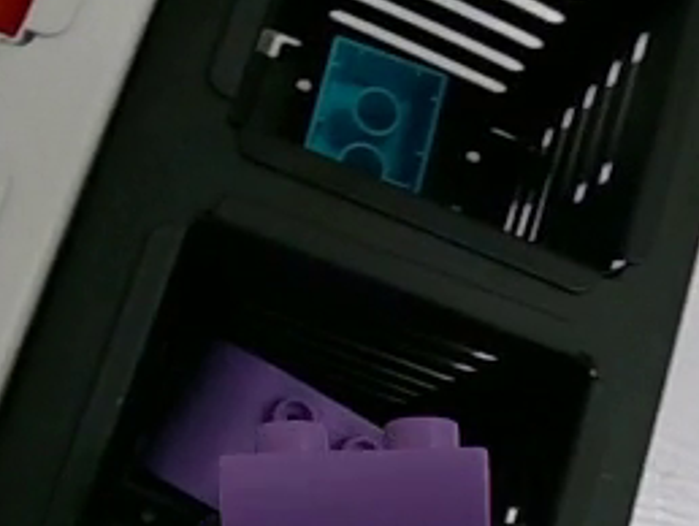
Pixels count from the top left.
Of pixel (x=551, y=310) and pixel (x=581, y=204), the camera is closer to pixel (x=551, y=310).
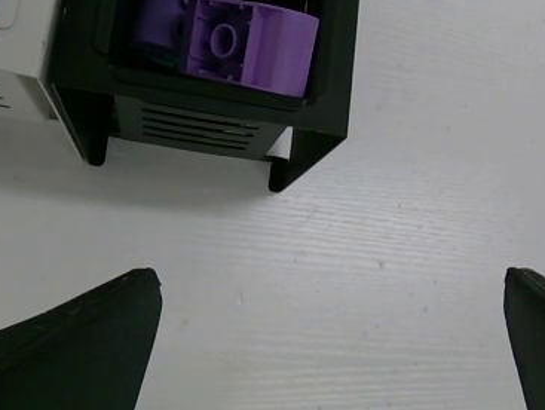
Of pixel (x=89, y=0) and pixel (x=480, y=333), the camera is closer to pixel (x=89, y=0).
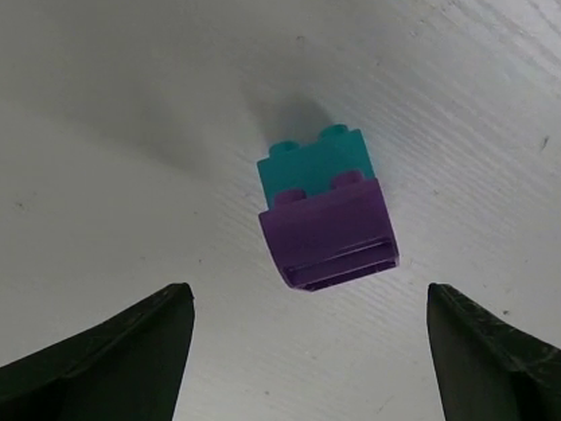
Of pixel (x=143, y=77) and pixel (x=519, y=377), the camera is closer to pixel (x=519, y=377).
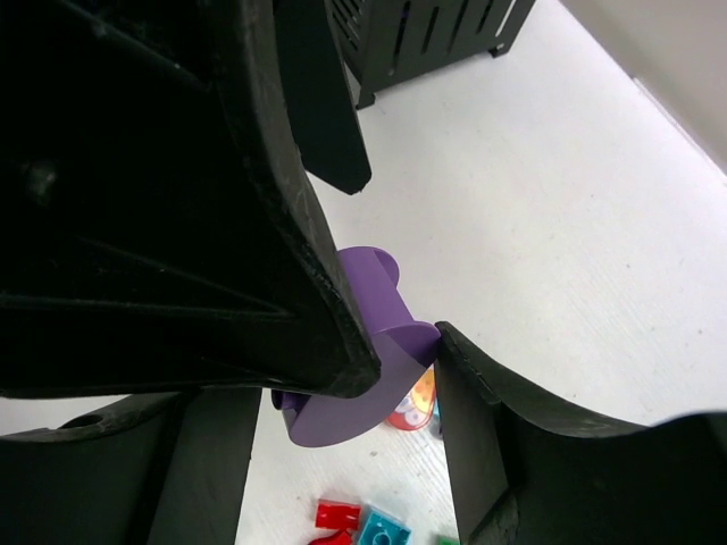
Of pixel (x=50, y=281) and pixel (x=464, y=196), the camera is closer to pixel (x=50, y=281).
